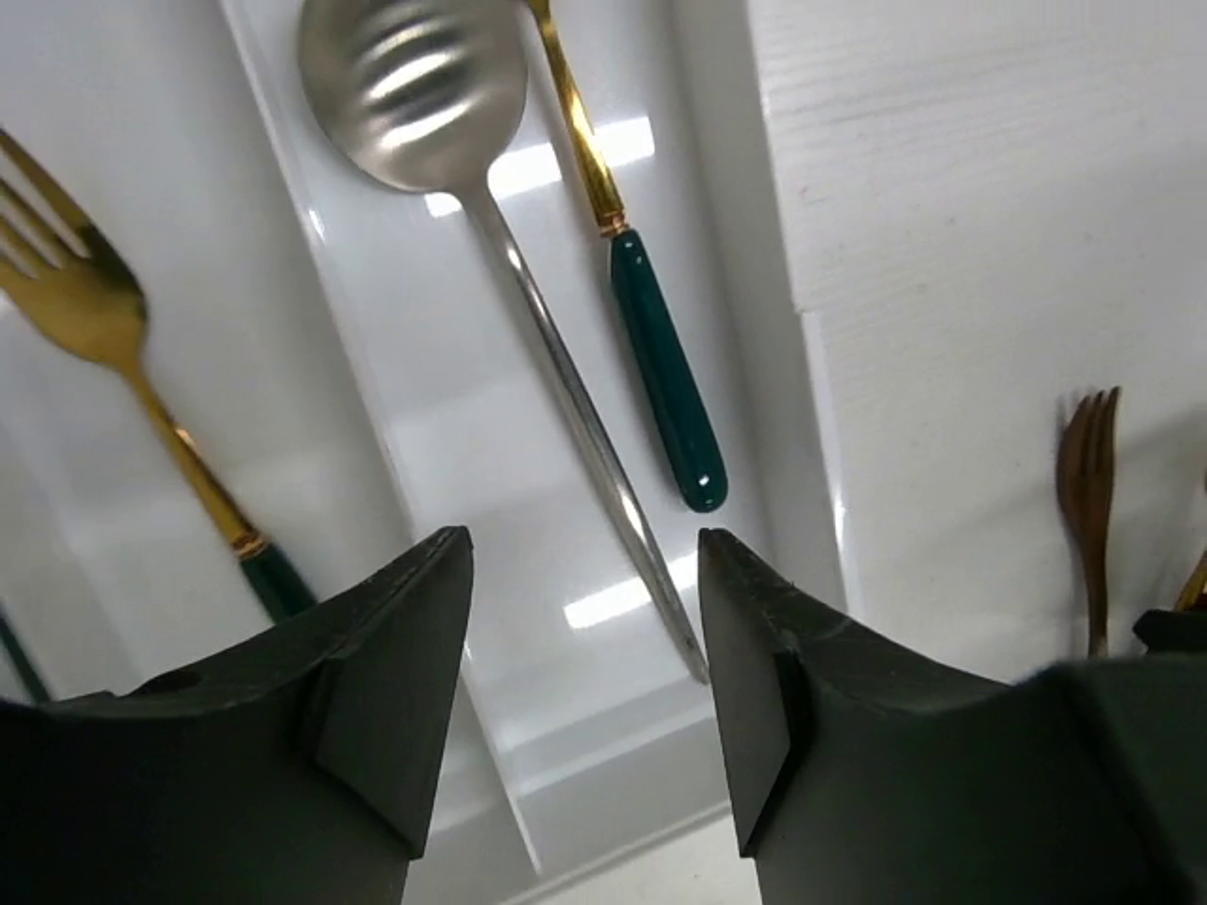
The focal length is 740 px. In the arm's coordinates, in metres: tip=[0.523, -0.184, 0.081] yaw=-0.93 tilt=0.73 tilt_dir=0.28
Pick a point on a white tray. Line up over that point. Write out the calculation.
White tray: at (444, 455)
Going straight down, the gripper lands at: (524, 478)
Offset right in the picture ≈ -0.021 m
Offset up in the picture ≈ 0.008 m
Picture right, in the arm's axes = (cos(yaw), sin(yaw)) = (cos(-0.93), sin(-0.93)) = (0.598, -0.802)
Picture up, in the arm's axes = (-sin(yaw), cos(yaw)) = (0.802, 0.598)
Move = offset right × picture right + offset up × picture up = -0.021 × (0.598, -0.802) + 0.008 × (0.802, 0.598) = (-0.006, 0.022) m
Goal = tip + move = (0.523, -0.184) + (-0.006, 0.022) = (0.517, -0.162) m
Length of the move = √((-0.006)² + 0.022²) = 0.023 m
Lined up to begin with (within 0.02 m)? 0.023 ≥ 0.02, so no
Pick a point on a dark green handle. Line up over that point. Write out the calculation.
Dark green handle: at (664, 387)
Going straight down, the gripper lands at: (524, 478)
Offset right in the picture ≈ 0.037 m
Offset up in the picture ≈ 0.025 m
Picture right, in the arm's axes = (cos(yaw), sin(yaw)) = (cos(-0.93), sin(-0.93)) = (0.598, -0.802)
Picture up, in the arm's axes = (-sin(yaw), cos(yaw)) = (0.802, 0.598)
Move = offset right × picture right + offset up × picture up = 0.037 × (0.598, -0.802) + 0.025 × (0.802, 0.598) = (0.042, -0.015) m
Goal = tip + move = (0.523, -0.184) + (0.042, -0.015) = (0.565, -0.199) m
Length of the move = √(0.042² + (-0.015)²) = 0.045 m
Lined up to begin with (within 0.02 m)? 0.045 ≥ 0.02, so no
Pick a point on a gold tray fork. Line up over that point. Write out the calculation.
Gold tray fork: at (85, 291)
Going straight down, the gripper lands at: (524, 478)
Offset right in the picture ≈ -0.097 m
Offset up in the picture ≈ 0.051 m
Picture right, in the arm's axes = (cos(yaw), sin(yaw)) = (cos(-0.93), sin(-0.93)) = (0.598, -0.802)
Picture up, in the arm's axes = (-sin(yaw), cos(yaw)) = (0.802, 0.598)
Move = offset right × picture right + offset up × picture up = -0.097 × (0.598, -0.802) + 0.051 × (0.802, 0.598) = (-0.017, 0.108) m
Goal = tip + move = (0.523, -0.184) + (-0.017, 0.108) = (0.506, -0.076) m
Length of the move = √((-0.017)² + 0.108²) = 0.109 m
Lined up to begin with (within 0.02 m)? 0.109 ≥ 0.02, so no
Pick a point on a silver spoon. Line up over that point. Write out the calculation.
Silver spoon: at (406, 85)
Going straight down, the gripper lands at: (524, 478)
Offset right in the picture ≈ -0.026 m
Offset up in the picture ≈ 0.092 m
Picture right, in the arm's axes = (cos(yaw), sin(yaw)) = (cos(-0.93), sin(-0.93)) = (0.598, -0.802)
Picture up, in the arm's axes = (-sin(yaw), cos(yaw)) = (0.802, 0.598)
Move = offset right × picture right + offset up × picture up = -0.026 × (0.598, -0.802) + 0.092 × (0.802, 0.598) = (0.058, 0.076) m
Goal = tip + move = (0.523, -0.184) + (0.058, 0.076) = (0.581, -0.108) m
Length of the move = √(0.058² + 0.076²) = 0.096 m
Lined up to begin with (within 0.02 m)? 0.096 ≥ 0.02, so no
